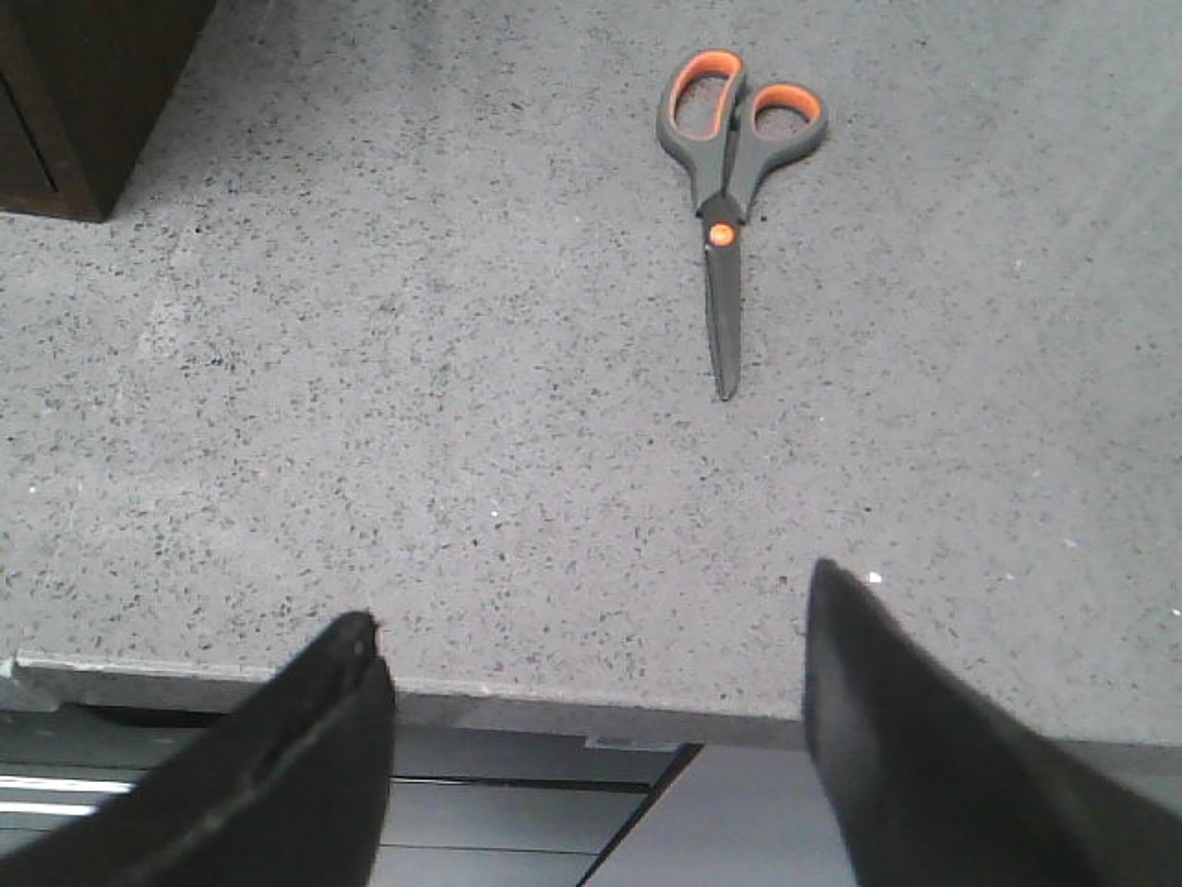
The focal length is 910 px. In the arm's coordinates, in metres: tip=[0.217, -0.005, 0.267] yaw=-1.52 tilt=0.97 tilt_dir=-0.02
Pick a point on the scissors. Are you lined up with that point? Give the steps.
Scissors: at (728, 161)
Going straight down, the gripper lands at: (553, 881)
Error right in the image: about 0.075 m
Error up in the image: about 0.289 m
Image right, in the arm's axes = (cos(yaw), sin(yaw)) = (cos(-1.52), sin(-1.52)) = (0.051, -0.999)
Image up, in the arm's axes = (-sin(yaw), cos(yaw)) = (0.999, 0.051)
Move = error right * image right + error up * image up = 0.075 * (0.051, -0.999) + 0.289 * (0.999, 0.051) = (0.293, -0.060) m
Target = tip + move = (0.217, -0.005) + (0.293, -0.060) = (0.510, -0.065) m
Length of the move = sqrt(0.293^2 + (-0.060)^2) = 0.299 m
Lined up (within 0.02 m)? 0.299 >= 0.02, so no
